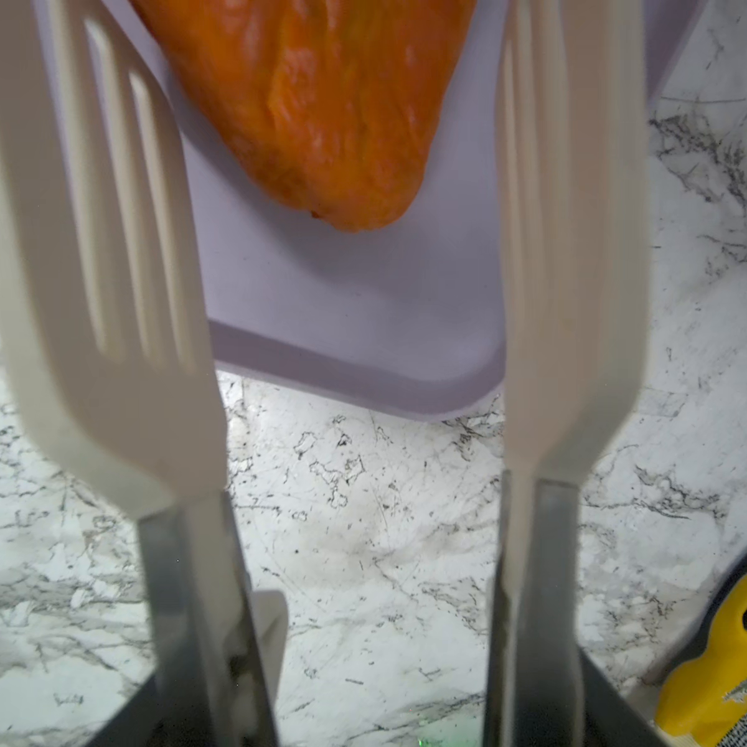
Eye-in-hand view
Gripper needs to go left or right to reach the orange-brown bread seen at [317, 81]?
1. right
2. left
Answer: 2
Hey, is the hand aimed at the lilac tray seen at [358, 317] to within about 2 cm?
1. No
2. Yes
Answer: 1
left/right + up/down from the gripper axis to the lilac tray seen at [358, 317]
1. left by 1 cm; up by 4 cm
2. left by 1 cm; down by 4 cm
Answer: 1
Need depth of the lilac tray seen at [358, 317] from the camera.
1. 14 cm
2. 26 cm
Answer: 1
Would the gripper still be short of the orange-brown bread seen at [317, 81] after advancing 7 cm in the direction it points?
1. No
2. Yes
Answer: 1
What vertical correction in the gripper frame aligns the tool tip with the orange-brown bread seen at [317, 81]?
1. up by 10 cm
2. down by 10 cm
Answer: 1
